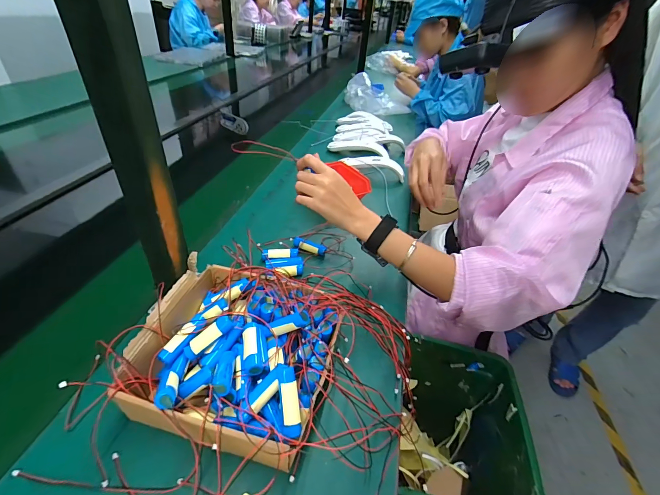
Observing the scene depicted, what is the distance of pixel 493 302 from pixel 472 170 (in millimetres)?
366

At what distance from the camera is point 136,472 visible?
0.33m

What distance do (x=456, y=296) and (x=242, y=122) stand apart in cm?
93.3

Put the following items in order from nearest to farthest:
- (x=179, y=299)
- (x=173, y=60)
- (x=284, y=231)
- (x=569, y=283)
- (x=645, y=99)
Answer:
(x=179, y=299), (x=569, y=283), (x=284, y=231), (x=645, y=99), (x=173, y=60)

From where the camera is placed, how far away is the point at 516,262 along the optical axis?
45.5cm

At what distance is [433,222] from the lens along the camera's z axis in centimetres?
109.9

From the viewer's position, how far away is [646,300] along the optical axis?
1.01 metres

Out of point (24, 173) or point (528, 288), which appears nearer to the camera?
point (528, 288)

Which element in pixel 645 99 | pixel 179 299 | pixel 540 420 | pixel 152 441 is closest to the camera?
pixel 152 441

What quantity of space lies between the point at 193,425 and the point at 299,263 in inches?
12.42

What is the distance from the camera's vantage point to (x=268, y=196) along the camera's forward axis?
787mm

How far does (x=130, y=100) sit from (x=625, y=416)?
190.6 cm

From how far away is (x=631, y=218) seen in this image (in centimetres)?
87.1

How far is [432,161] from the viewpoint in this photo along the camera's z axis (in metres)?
0.58

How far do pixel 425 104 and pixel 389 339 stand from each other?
51.63 inches

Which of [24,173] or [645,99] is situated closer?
[645,99]

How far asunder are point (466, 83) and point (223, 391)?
58.72 inches

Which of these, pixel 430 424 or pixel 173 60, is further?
pixel 173 60

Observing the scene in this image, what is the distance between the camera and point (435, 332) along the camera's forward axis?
0.73 metres

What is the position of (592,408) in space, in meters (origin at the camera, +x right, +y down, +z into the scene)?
(1.077, 0.660, 1.317)

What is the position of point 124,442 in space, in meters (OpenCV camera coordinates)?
(-0.226, 0.215, 0.353)

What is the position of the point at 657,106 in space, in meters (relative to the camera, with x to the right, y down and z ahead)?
(0.825, -0.355, 0.806)

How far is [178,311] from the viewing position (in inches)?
16.61
